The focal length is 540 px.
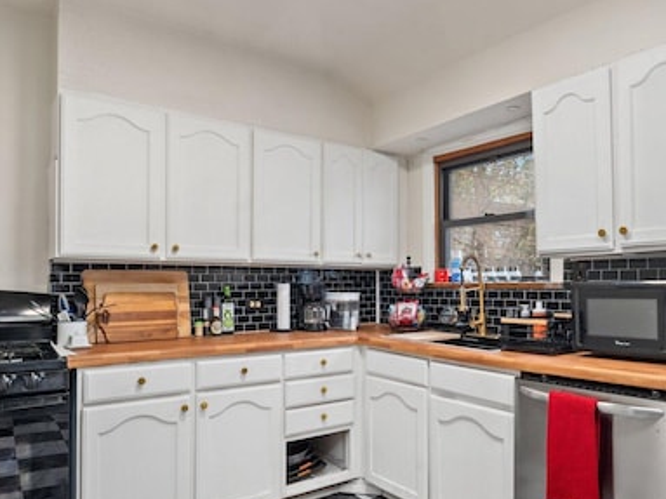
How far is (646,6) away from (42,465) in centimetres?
289

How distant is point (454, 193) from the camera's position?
11.1 feet

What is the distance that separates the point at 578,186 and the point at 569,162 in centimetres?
11

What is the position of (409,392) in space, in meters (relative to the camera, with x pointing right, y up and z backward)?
(0.37, -0.68, -2.48)

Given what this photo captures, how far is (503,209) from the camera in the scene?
303 centimetres

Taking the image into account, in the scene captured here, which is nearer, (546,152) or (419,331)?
(546,152)

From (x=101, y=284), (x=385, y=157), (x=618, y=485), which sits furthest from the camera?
(x=385, y=157)

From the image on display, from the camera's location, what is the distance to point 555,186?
2.20 metres

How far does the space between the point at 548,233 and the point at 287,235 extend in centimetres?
145

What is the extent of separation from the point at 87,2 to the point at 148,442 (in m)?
2.04

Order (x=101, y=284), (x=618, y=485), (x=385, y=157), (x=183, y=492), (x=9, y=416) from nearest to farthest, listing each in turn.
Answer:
(x=618, y=485), (x=9, y=416), (x=183, y=492), (x=101, y=284), (x=385, y=157)

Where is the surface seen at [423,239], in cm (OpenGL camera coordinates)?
(61, 7, -350)

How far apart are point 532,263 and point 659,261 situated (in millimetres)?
794

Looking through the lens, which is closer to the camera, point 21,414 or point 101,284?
point 21,414

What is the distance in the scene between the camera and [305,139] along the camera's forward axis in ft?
10.4

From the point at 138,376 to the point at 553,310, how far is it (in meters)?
1.92

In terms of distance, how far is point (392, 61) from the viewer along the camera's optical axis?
313 centimetres

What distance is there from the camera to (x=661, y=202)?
1843 millimetres

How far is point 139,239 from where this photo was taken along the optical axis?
265 cm

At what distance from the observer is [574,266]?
2.42 meters

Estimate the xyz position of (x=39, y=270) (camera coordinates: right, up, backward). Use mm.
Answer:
(-1406, -109, -2765)

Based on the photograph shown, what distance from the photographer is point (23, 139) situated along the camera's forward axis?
9.19 ft

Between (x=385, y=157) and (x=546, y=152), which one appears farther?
(x=385, y=157)
